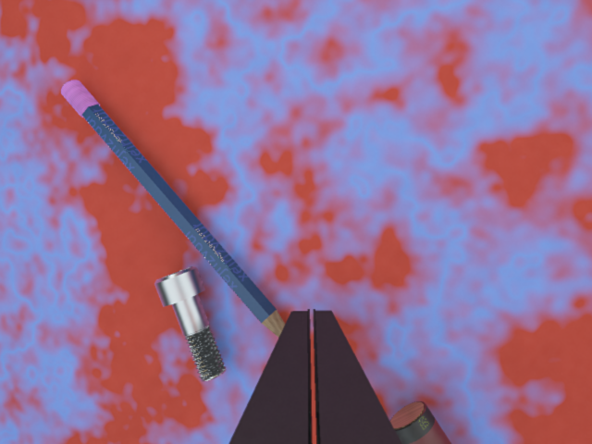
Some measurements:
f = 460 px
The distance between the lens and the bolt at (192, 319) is 16.1 cm.
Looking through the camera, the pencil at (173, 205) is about 16.2 cm away.
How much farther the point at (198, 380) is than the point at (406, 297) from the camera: 2.6 cm.
